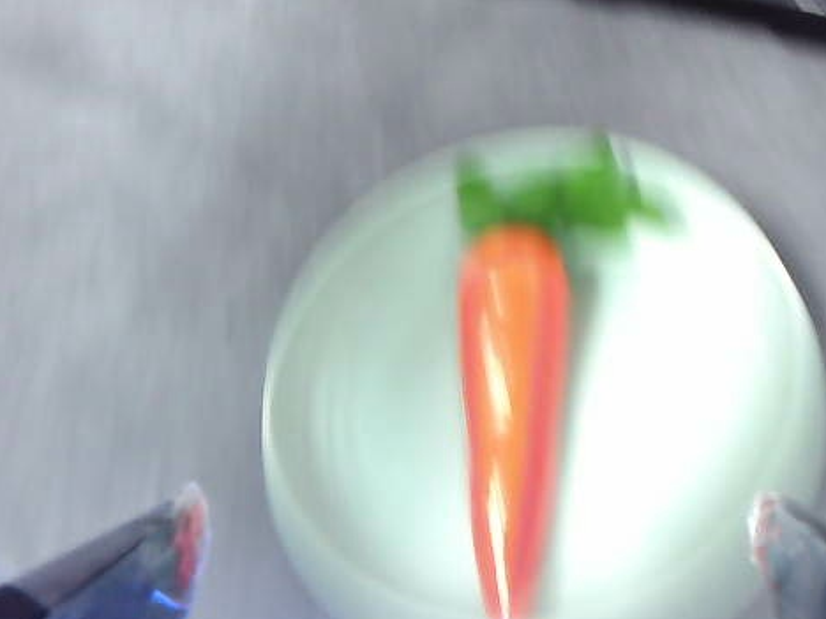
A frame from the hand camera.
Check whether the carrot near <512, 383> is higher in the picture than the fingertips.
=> Yes
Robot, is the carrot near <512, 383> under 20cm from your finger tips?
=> Yes
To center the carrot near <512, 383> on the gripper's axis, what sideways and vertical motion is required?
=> 1.0cm right, 3.4cm down
